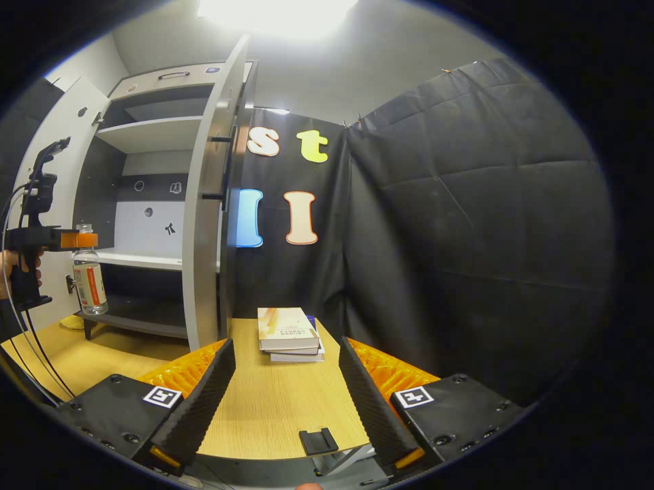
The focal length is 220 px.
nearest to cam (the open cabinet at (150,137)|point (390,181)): open cabinet at (150,137)
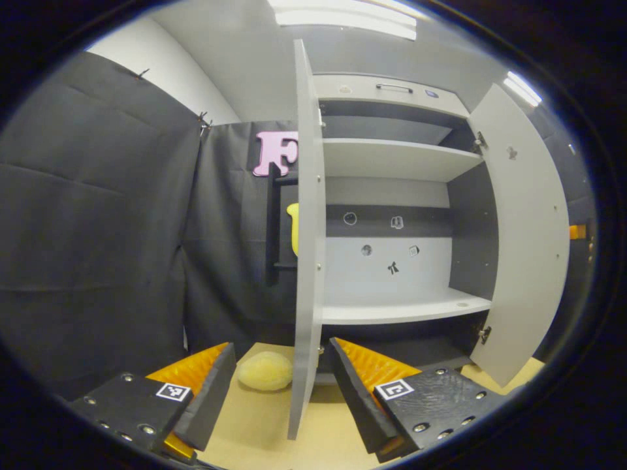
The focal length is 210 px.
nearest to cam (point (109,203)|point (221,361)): point (221,361)
